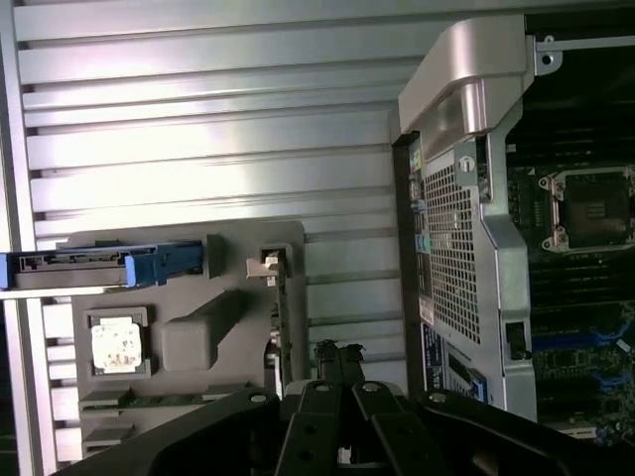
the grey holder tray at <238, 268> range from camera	360 millimeters.
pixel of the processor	<116, 346>
